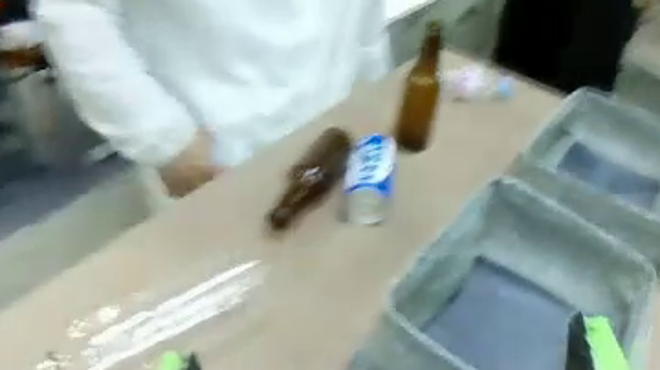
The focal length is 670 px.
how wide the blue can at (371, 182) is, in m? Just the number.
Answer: 0.058
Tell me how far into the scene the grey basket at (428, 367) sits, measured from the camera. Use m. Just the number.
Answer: 0.527
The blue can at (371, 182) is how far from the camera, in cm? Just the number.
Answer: 79.5
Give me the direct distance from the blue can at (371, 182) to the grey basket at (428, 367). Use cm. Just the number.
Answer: 30.9
